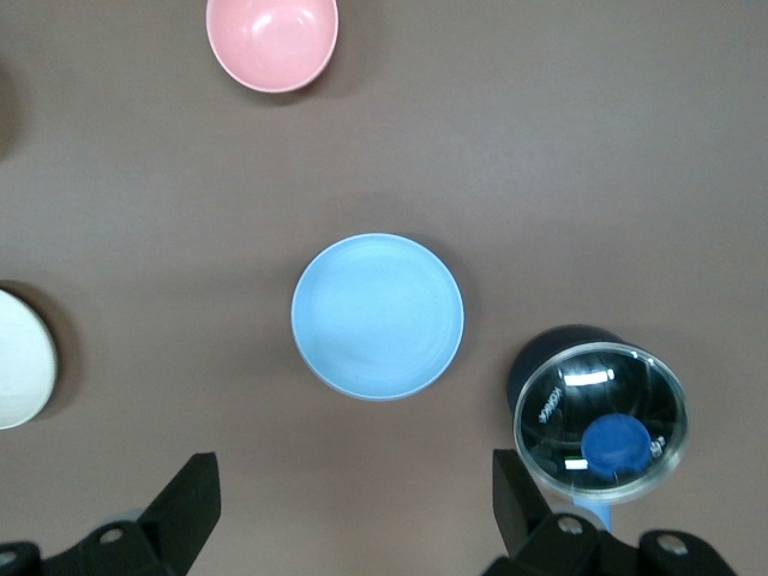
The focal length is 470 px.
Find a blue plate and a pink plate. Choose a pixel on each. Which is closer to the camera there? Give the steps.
Blue plate: at (377, 311), depth ≈ 55.7 cm
Pink plate: at (273, 45), depth ≈ 49.2 cm
Depths: 49.2 < 55.7
Answer: pink plate
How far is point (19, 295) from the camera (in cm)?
59.5
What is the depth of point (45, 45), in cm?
54.3
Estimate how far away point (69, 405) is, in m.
0.619
